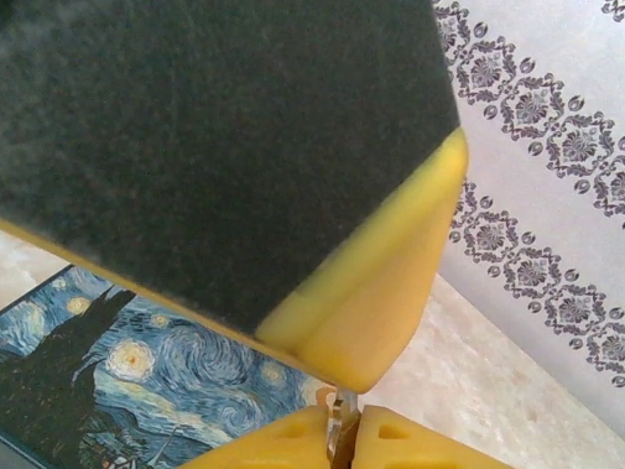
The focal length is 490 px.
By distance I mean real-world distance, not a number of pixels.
1. Please give distance of the spot at (99, 338) from the spot at (10, 376). Roughly is fine.
My estimate is 4 cm.
2. Has the key at (337, 426) got more than 20 cm of space between it and the camera? Return a boolean.
False
3. I'd like the distance from the camera to the spot at (99, 338). Roughly is fine.
Close to 24 cm.
